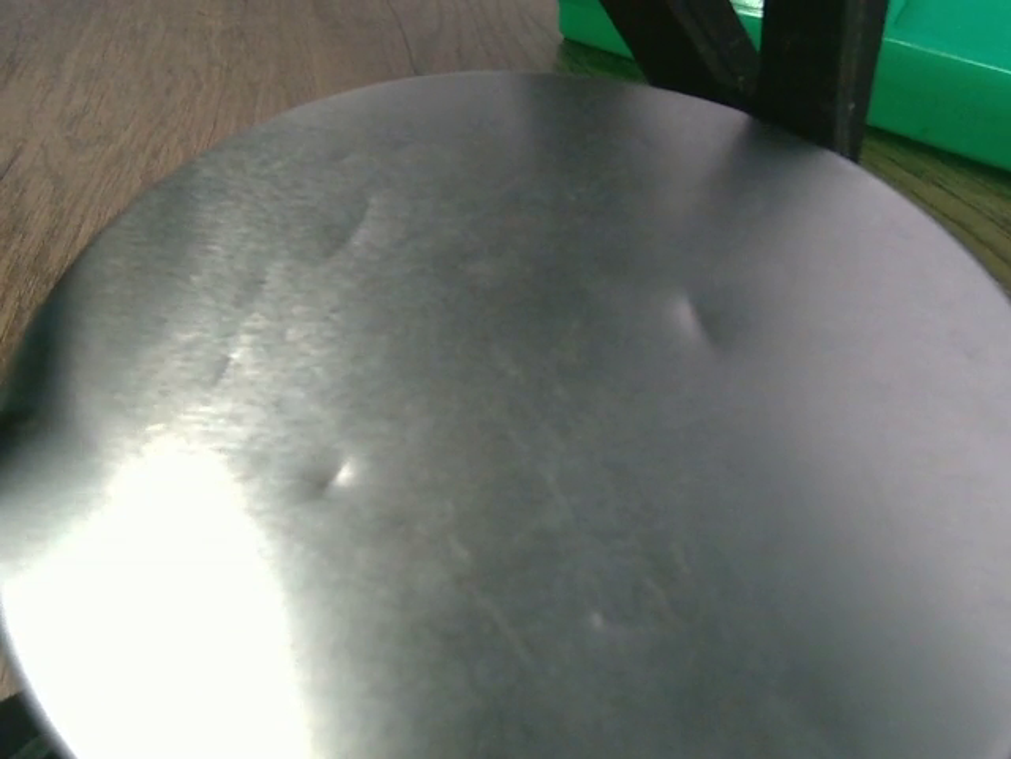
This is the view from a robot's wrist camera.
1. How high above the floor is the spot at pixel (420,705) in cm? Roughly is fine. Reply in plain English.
Measured up from the floor, the spot at pixel (420,705) is at 6 centimetres.
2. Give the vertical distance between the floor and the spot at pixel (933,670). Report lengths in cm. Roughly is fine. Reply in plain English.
The spot at pixel (933,670) is 6 centimetres above the floor.
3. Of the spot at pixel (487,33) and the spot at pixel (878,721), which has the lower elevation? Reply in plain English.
Of the spot at pixel (487,33) and the spot at pixel (878,721), the spot at pixel (487,33) is lower.
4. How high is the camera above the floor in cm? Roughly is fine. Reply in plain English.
The lens's height over the floor is 10 centimetres.
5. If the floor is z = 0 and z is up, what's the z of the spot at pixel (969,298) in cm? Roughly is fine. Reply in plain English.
Measured up from the floor, the spot at pixel (969,298) is at 6 centimetres.
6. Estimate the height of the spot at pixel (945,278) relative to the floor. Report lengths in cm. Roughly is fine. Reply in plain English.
Relative to the floor, the height of the spot at pixel (945,278) is 6 centimetres.
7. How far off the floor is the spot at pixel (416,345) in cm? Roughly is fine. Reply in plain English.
The spot at pixel (416,345) is 7 centimetres above the floor.
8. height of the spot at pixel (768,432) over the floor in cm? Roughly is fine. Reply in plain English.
The spot at pixel (768,432) is 6 centimetres above the floor.
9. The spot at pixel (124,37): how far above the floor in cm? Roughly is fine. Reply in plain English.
Measured up from the floor, the spot at pixel (124,37) is at 0 centimetres.
